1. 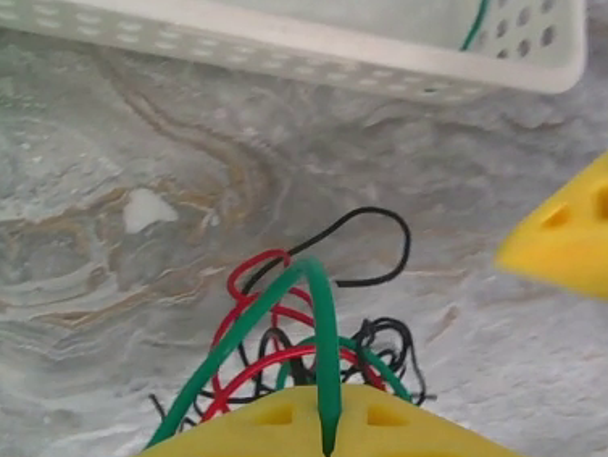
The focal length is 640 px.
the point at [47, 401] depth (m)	0.251
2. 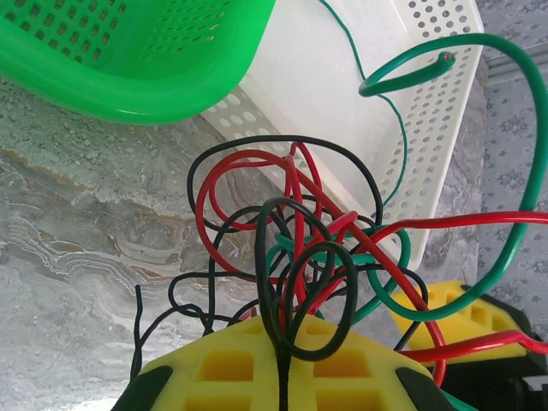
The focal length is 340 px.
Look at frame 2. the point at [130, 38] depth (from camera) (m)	0.206
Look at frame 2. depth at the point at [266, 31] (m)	0.285
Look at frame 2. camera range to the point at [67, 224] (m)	0.191
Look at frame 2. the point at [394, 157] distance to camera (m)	0.386
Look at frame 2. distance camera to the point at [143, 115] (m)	0.125
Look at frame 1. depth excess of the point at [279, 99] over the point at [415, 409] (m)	0.206
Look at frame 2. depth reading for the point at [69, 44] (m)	0.188
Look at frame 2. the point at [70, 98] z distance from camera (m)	0.110
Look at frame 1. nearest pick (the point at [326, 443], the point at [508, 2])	point at [326, 443]
